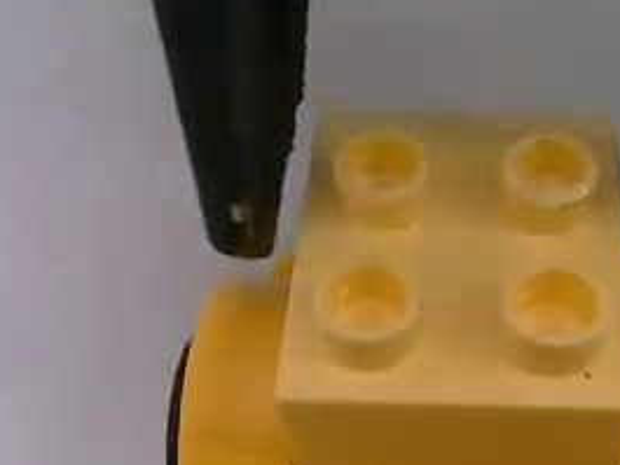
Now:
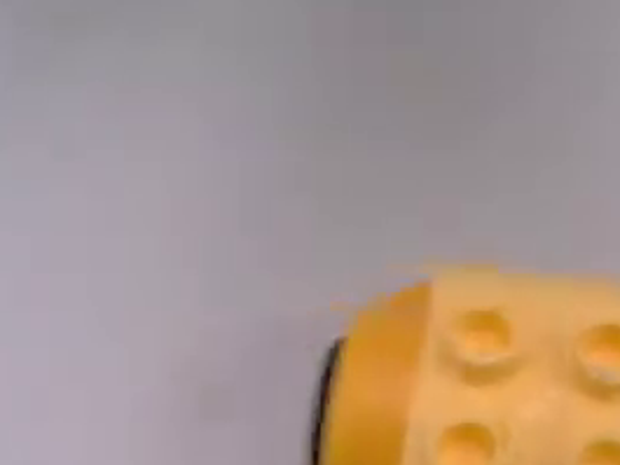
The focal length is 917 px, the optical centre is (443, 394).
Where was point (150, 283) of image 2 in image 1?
out of view
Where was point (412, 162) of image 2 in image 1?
[140, 126]
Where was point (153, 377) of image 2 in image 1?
out of view
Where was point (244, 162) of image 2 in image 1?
out of view
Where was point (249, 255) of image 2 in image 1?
out of view
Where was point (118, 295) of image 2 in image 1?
out of view
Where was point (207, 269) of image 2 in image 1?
out of view
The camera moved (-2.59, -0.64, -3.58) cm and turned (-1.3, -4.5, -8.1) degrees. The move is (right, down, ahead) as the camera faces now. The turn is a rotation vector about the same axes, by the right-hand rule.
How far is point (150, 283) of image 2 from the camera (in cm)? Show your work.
Match in image 1: out of view, so can't triangulate
Depth ≈ 17.8 cm
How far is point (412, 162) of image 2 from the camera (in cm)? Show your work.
Match in image 1: (140, 126)
Lens distortion: small
With the camera's turn undone = (140, 126) rotated by (1.3, 4.5, 8.1) degrees = (257, 75)
Shift in x = 257 - 412 = -155 px
Pixels from centre = 257 - 443 = -186 px
Depth = (focal length · move right - pixels from centre · move ahead) / shift = (917 · (-2.59) - (-186) · (-3.58)) / (-155) = (-2375.03 - 665.88) / (-155) = -3040.91 / (-155) = 19.6 cm
